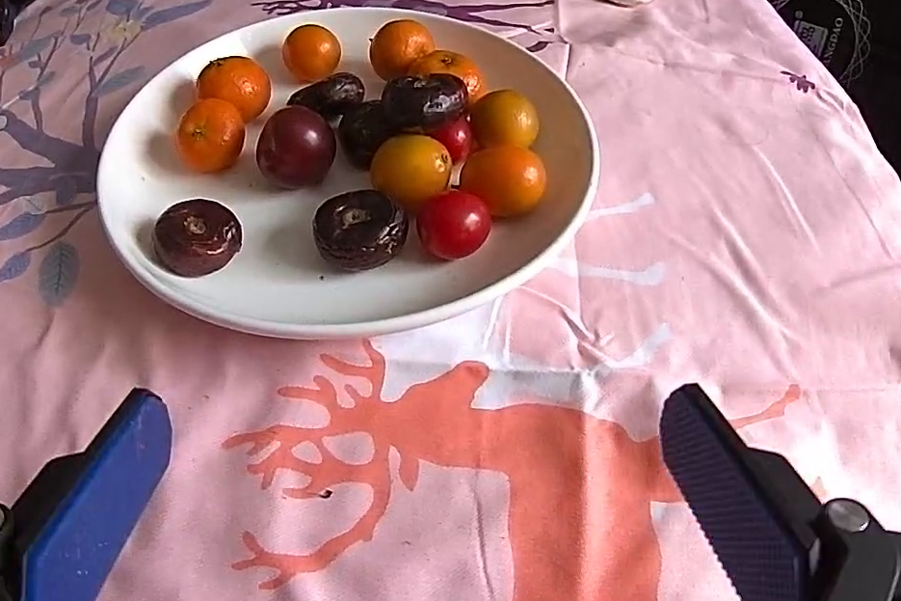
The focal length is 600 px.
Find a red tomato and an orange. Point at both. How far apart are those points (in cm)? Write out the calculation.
Red tomato: at (452, 223), depth ≈ 25.2 cm
Orange: at (505, 179), depth ≈ 26.5 cm
Difference across the image ≈ 3.1 cm
Depth difference = 26.5 - 25.2 = 1.3 cm
Total distance = sqrt(difference across the image^2 + depth difference^2) = sqrt(3.1^2 + 1.3^2) = 3.4 cm
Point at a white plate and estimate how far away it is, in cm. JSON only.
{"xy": [275, 287], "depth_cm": 25.5}
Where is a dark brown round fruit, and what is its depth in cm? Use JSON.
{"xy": [195, 232], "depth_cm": 24.9}
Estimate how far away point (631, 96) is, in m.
0.36
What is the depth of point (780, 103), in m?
0.36
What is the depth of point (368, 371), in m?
0.24
